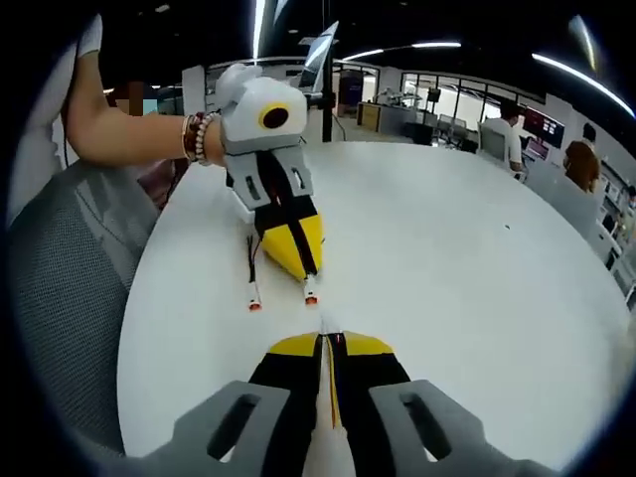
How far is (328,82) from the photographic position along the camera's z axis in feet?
1.782

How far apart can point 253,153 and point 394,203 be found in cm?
22.3

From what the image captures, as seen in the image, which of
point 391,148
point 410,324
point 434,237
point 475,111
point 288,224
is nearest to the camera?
point 410,324

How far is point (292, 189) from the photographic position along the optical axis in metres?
0.189

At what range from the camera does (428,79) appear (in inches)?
147.66

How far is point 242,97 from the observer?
13.0 centimetres

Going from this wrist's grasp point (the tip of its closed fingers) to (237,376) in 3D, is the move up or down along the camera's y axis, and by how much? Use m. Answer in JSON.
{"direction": "down", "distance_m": 0.042}

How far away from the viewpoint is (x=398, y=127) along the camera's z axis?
398.1cm

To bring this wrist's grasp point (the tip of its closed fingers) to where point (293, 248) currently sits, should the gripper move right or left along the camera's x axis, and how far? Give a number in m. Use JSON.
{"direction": "left", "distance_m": 0.036}

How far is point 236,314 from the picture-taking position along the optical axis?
162 millimetres

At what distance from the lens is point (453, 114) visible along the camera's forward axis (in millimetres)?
3776

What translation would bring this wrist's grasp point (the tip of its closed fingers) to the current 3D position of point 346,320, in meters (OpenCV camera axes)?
(0.006, 0.008, 0.036)

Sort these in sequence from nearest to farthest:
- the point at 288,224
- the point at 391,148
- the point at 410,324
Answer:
the point at 410,324 < the point at 288,224 < the point at 391,148

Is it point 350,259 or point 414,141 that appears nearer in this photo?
point 350,259

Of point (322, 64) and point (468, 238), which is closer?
point (468, 238)

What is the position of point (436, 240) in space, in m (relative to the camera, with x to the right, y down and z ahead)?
(0.145, -0.002, 0.246)

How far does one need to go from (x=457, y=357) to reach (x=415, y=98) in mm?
5517

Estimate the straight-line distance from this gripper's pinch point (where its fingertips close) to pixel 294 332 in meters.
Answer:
0.046

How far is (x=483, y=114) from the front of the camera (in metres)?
3.244

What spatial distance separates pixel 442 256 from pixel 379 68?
20.706 ft

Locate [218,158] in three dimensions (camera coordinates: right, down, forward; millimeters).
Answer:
(-116, -91, 195)

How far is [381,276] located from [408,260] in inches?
1.70

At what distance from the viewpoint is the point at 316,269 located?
0.580ft

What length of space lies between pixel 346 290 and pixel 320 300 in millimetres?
26

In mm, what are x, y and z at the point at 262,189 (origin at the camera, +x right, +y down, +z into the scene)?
(-54, -47, 174)

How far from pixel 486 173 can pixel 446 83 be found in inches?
212.43

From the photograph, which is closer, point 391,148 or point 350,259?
point 350,259
